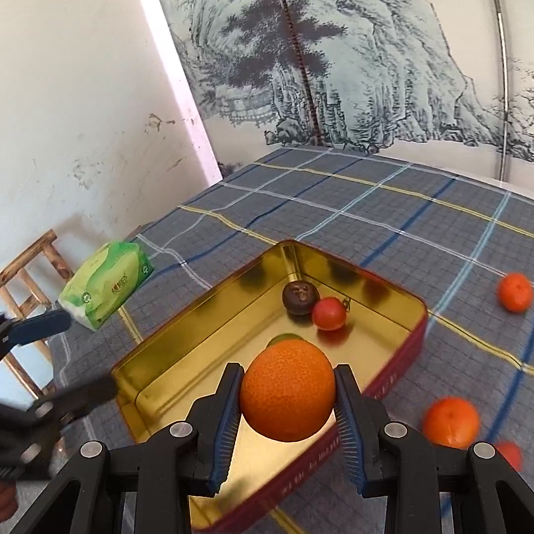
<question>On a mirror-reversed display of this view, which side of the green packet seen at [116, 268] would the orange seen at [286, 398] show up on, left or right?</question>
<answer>left</answer>
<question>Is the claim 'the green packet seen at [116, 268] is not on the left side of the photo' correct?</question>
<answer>no</answer>
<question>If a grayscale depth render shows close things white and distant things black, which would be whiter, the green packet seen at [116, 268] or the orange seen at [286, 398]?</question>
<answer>the orange</answer>
